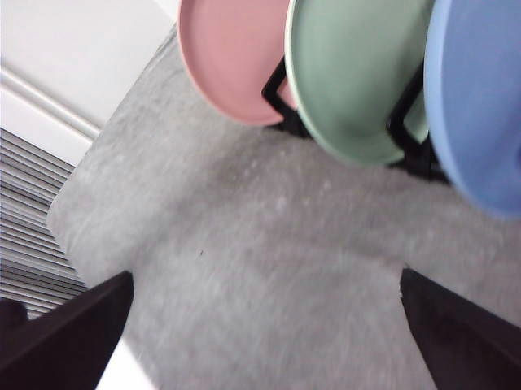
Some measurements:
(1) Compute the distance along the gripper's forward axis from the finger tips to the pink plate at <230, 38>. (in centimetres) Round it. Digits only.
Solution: 36
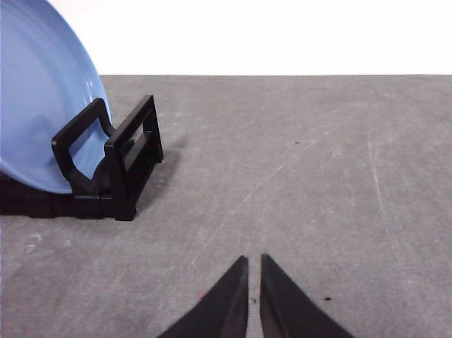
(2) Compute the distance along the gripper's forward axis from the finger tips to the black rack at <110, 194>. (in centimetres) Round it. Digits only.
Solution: 19
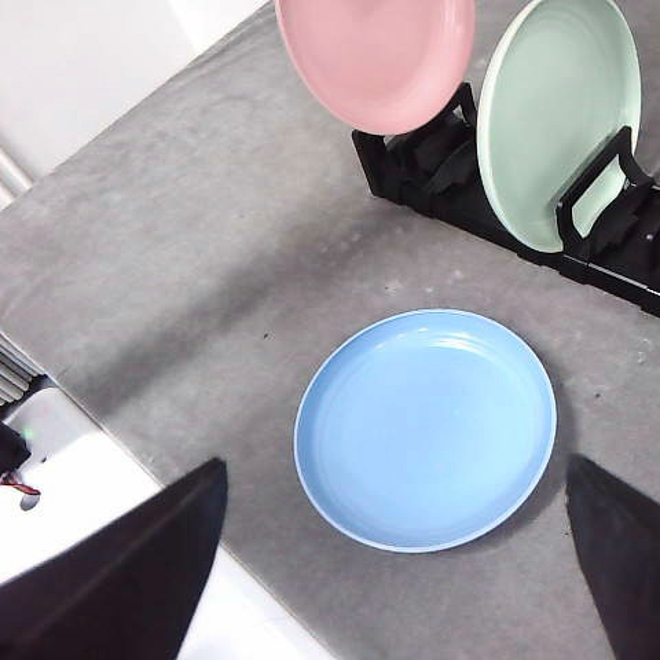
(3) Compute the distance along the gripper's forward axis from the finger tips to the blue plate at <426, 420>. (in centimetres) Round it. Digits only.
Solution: 32
